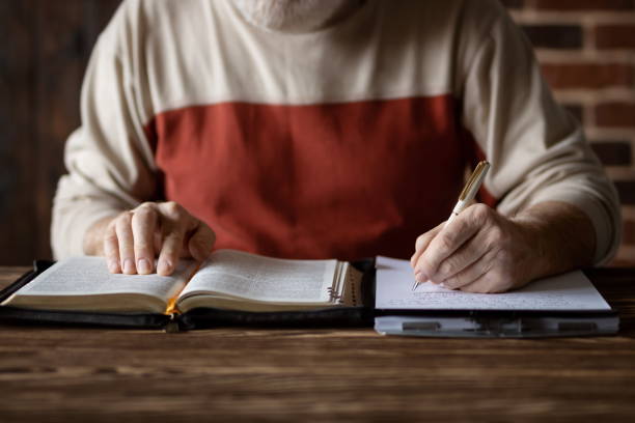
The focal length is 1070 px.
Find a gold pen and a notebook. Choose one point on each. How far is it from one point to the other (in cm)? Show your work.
Gold pen: at (467, 194), depth ~ 95.2 cm
Notebook: at (489, 309), depth ~ 86.4 cm
Gap across the image ~ 9.4 cm
Depth gap = 95.2 - 86.4 = 8.8 cm
Straight-line distance = sqrt(gap across the image**2 + depth gap**2) = sqrt(9.4**2 + 8.8**2) = 12.9 cm
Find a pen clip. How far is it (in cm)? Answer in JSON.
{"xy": [474, 180], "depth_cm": 95.1}
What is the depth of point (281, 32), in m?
1.258
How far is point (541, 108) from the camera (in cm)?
123.1
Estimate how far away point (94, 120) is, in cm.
130.8
